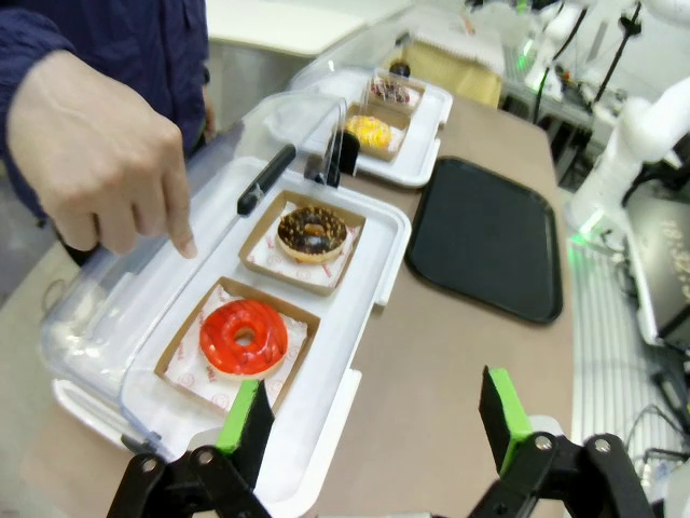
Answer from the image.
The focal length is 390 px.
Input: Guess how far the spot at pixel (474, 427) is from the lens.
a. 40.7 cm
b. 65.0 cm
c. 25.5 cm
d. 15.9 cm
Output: a.
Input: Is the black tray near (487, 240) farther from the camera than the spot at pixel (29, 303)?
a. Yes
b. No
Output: b.
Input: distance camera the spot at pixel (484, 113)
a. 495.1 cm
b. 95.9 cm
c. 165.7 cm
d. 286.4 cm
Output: b.
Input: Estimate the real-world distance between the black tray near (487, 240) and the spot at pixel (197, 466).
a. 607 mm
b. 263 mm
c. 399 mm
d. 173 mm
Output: a.
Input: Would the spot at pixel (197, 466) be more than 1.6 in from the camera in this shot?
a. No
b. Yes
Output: b.
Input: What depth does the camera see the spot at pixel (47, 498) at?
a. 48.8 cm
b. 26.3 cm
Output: b.
